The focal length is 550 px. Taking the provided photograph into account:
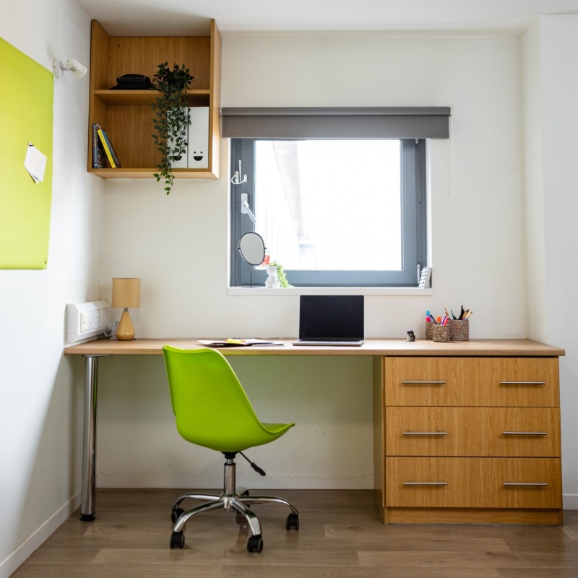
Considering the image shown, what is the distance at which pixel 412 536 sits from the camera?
2344mm

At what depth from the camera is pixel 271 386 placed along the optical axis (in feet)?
9.71

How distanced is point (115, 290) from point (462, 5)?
2.20 m

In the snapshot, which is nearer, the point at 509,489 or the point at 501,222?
the point at 509,489

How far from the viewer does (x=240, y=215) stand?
3139 millimetres

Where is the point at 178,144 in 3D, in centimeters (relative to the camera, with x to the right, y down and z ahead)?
(-56, -74, 280)

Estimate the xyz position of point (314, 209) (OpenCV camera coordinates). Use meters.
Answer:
(0.15, -0.47, 3.26)

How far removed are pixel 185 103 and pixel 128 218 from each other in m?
0.69

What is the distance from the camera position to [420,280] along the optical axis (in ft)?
10.0

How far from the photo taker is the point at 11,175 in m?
2.01

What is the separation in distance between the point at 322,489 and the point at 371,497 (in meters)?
0.27

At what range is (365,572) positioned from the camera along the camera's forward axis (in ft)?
6.73

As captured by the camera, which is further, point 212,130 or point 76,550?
point 212,130

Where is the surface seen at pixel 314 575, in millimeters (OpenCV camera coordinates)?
(95, 1063, 2035)

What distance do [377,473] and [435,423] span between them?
1.54 feet

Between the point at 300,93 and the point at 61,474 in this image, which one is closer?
the point at 61,474

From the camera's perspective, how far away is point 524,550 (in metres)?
2.22

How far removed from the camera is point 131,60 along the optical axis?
3.02 meters

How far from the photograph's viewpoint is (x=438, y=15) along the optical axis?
2.76m

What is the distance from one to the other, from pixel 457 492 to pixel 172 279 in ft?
5.81

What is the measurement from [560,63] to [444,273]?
1.19 m
